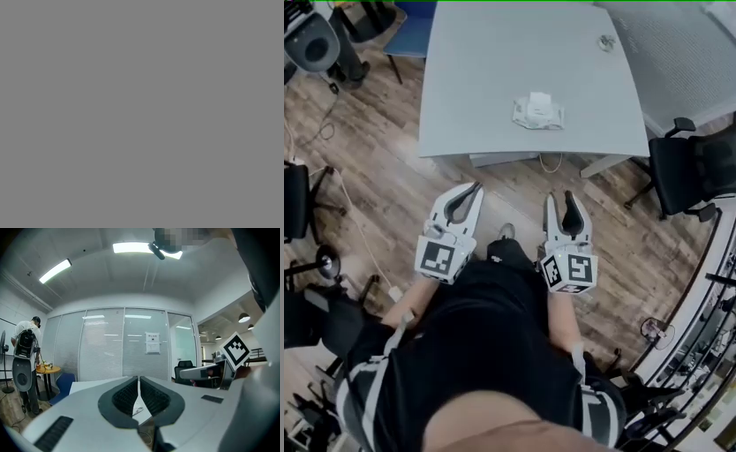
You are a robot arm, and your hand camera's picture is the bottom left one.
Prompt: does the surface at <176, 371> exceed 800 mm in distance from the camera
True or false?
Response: true

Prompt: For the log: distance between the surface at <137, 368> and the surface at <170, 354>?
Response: Straight line: 88.0 cm.

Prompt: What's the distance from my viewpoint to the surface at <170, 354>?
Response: 162.5 cm, roughly.

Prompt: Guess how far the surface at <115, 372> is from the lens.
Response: Its depth is about 145.5 cm.

